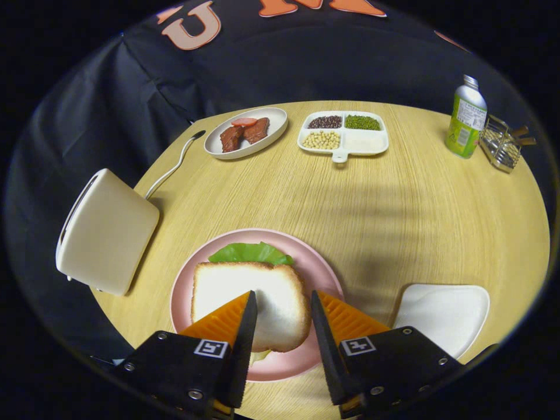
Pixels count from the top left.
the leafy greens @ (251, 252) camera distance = 20.7 centimetres.
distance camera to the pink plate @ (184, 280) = 20.5 centimetres.
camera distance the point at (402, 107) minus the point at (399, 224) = 15.4 centimetres.
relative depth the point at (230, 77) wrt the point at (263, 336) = 46.1 centimetres.
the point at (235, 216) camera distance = 28.8 centimetres.
